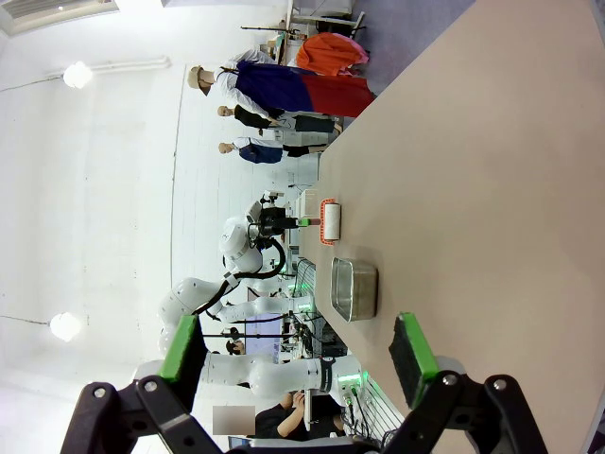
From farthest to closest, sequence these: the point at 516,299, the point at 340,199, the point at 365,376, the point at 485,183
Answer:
the point at 365,376
the point at 340,199
the point at 485,183
the point at 516,299

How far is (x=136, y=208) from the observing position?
13.841ft

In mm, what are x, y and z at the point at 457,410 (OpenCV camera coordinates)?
(46, 55, 87)

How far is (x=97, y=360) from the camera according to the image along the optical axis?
3.902 meters

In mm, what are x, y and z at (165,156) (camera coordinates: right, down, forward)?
(-1897, -1031, 4359)

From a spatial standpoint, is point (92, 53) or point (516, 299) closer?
point (516, 299)

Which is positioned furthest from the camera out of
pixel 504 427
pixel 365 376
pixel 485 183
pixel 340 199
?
pixel 365 376

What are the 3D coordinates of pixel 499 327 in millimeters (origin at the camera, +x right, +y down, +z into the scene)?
(204, 100, 309)

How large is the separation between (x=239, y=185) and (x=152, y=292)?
1898 millimetres

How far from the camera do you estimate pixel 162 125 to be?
14.273 feet

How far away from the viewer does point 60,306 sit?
3.804 meters

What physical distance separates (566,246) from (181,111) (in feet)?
16.250

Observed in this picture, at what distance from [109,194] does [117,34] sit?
2248mm

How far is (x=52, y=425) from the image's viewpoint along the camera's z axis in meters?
2.791

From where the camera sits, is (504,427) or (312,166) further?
(312,166)

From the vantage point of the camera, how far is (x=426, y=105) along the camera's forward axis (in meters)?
0.481

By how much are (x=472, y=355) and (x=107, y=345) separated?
484.0 cm

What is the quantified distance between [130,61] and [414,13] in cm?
408.3

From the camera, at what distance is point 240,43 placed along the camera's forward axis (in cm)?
422.2

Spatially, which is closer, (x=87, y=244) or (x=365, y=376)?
(x=365, y=376)

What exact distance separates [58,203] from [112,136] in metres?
1.225

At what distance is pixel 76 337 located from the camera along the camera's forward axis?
3846 mm

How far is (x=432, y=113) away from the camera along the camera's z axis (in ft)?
1.515
